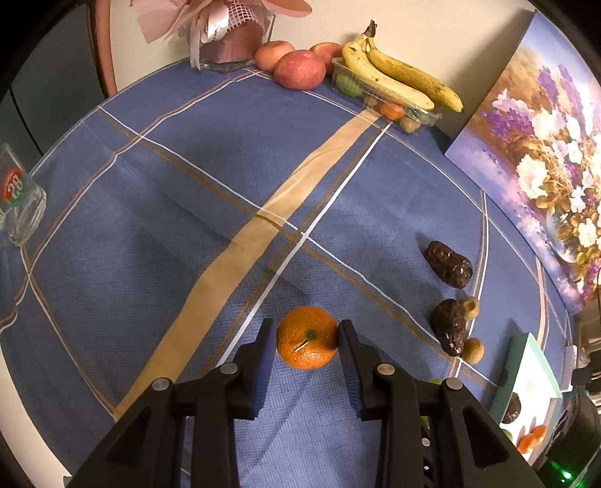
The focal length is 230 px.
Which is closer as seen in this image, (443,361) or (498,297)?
(443,361)

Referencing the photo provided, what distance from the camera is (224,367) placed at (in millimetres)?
76

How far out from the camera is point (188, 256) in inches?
6.33

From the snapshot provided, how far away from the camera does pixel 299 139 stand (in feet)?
0.75

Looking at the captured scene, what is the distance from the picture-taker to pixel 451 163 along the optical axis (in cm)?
29.2

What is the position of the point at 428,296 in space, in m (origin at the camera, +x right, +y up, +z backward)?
(0.116, -0.031, -0.192)

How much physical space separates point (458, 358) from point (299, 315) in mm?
180

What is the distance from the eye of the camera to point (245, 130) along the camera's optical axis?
8.65 inches

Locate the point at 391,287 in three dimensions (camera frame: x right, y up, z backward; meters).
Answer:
(0.075, -0.021, -0.187)

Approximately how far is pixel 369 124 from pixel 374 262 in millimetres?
213

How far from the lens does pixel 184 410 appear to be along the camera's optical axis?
61mm

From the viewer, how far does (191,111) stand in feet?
0.72

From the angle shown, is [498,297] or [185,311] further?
[498,297]

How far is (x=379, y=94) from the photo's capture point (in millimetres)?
259

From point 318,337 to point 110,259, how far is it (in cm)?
17.7

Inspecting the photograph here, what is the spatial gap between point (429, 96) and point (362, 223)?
0.27 m

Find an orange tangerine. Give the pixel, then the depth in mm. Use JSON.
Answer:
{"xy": [307, 336], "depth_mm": 113}

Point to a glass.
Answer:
[20,210]

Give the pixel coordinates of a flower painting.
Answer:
(544,149)

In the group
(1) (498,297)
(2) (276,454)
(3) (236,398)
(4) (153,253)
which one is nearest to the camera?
(3) (236,398)

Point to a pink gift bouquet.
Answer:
(225, 33)
